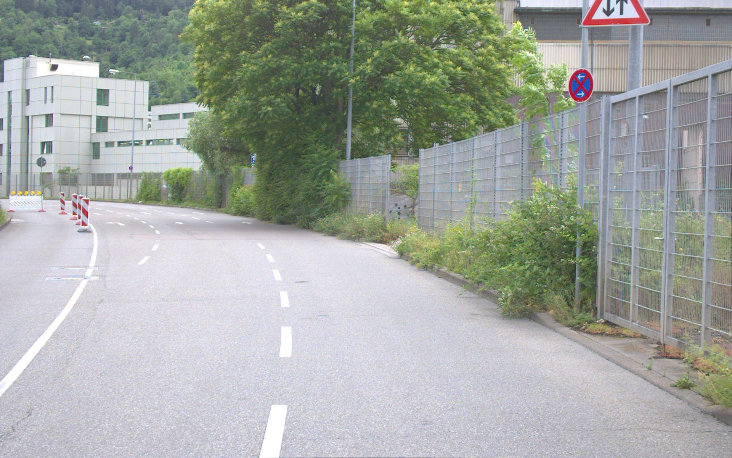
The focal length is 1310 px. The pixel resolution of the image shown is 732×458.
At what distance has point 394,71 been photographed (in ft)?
166

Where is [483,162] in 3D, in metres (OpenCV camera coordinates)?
(2.31, -1.19, 25.23)

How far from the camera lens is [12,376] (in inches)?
443

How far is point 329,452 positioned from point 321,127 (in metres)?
51.1

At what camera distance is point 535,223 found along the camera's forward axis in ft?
57.7

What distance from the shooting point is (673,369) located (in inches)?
476

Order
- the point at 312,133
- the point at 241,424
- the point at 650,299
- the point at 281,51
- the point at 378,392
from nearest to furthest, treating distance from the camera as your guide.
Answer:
the point at 241,424 < the point at 378,392 < the point at 650,299 < the point at 281,51 < the point at 312,133

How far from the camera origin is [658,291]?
1332cm

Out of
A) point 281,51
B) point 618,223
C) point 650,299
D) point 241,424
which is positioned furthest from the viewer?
point 281,51

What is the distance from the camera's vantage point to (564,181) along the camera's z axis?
60.0 ft

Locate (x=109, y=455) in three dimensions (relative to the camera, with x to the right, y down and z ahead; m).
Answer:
(-1.51, 1.37, 7.78)

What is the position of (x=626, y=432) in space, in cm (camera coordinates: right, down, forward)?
(177, 139, 879)

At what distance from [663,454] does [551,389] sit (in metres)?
2.81

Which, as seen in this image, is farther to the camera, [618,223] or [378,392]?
[618,223]

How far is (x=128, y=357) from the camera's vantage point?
497 inches

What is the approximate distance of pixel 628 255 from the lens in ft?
48.7

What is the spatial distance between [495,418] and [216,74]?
52739 mm

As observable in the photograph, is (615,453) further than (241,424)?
No

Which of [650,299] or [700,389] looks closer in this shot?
[700,389]

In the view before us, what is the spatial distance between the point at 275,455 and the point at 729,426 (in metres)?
3.33

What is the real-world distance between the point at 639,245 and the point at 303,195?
41209 mm

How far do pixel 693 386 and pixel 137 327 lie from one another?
732cm

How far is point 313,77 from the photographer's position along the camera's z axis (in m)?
54.8
